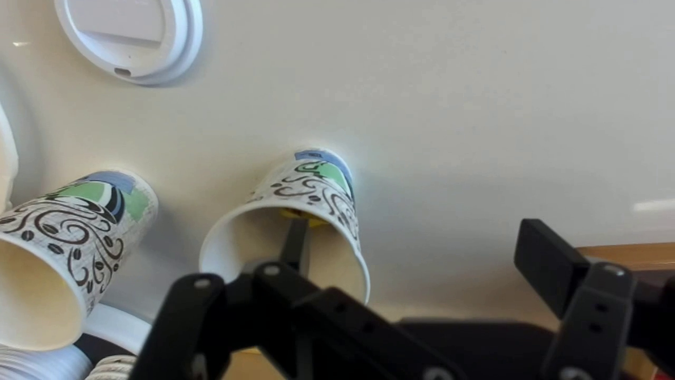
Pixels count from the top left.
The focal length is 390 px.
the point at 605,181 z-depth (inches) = 11.0
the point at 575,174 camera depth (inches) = 11.0
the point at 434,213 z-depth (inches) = 11.9
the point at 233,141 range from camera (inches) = 11.2
